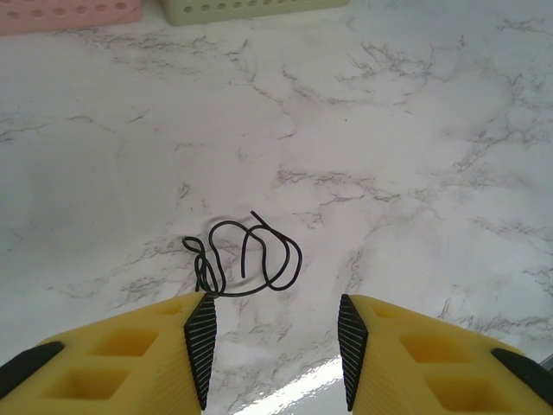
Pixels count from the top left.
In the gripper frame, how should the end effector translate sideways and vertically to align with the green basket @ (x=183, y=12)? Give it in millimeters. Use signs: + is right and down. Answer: -84, -78
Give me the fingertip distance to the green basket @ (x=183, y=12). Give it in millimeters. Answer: 283
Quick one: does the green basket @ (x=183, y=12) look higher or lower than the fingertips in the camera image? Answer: higher
